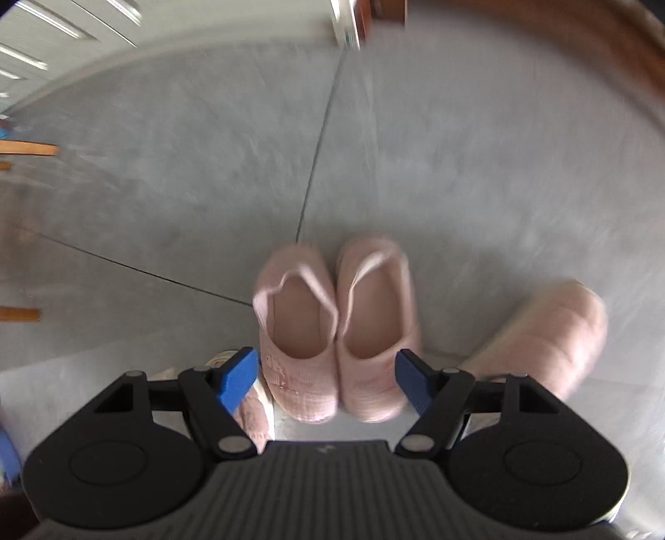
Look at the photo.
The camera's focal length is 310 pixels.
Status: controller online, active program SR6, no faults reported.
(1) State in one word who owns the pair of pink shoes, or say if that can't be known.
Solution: Unknown
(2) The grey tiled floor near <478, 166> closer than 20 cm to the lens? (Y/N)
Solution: N.
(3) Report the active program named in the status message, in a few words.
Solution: Program SR6
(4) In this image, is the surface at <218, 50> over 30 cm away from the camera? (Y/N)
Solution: Y.
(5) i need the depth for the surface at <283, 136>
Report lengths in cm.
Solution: 41.2 cm.
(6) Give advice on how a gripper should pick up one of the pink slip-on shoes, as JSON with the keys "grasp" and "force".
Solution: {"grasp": "pinch the rim at the heel opening", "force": "gentle"}
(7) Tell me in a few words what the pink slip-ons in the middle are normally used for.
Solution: Wearing on the feet
